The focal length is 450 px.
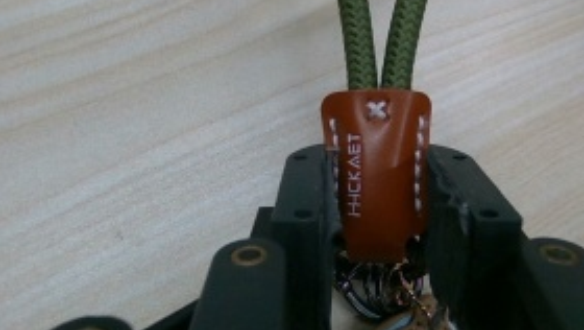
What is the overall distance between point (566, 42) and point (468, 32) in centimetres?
3.6

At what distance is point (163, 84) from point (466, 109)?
9.4 cm

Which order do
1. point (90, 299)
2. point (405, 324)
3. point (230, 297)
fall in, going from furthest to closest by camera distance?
1. point (90, 299)
2. point (405, 324)
3. point (230, 297)

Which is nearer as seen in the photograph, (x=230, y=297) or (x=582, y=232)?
(x=230, y=297)

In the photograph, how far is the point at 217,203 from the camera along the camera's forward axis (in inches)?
5.15

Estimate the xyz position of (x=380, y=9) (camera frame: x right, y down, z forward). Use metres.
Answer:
(0.030, -0.052, 0.148)

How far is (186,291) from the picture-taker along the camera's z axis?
0.12 meters

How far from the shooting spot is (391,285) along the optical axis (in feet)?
0.32

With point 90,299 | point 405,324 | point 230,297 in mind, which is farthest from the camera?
point 90,299

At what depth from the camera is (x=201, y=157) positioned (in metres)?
0.13

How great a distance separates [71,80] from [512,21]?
14.2 centimetres

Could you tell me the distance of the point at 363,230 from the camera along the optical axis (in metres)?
0.10

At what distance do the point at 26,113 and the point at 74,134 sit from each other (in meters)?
0.01

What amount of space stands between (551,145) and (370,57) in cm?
7.7

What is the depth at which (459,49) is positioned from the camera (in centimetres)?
14.5

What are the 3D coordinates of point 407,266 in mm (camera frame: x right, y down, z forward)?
(26, 22, 99)

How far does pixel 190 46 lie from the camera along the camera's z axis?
0.466 feet

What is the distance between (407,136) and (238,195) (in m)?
0.06

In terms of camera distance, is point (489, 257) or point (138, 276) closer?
point (489, 257)

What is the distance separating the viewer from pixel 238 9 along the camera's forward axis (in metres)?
0.15

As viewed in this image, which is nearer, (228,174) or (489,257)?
(489,257)

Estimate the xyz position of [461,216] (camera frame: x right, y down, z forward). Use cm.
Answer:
(3.0, 0.9, 7.6)

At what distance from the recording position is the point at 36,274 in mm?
125
